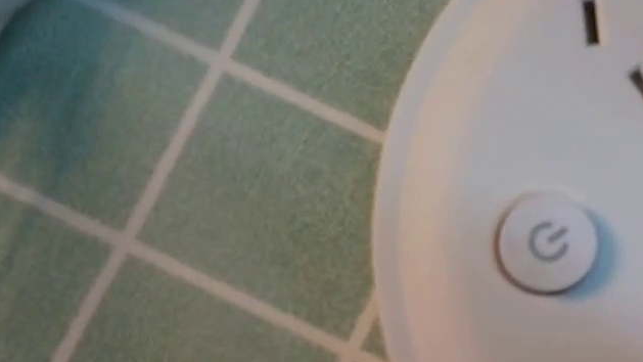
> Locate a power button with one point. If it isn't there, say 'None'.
547,243
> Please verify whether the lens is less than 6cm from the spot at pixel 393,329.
No
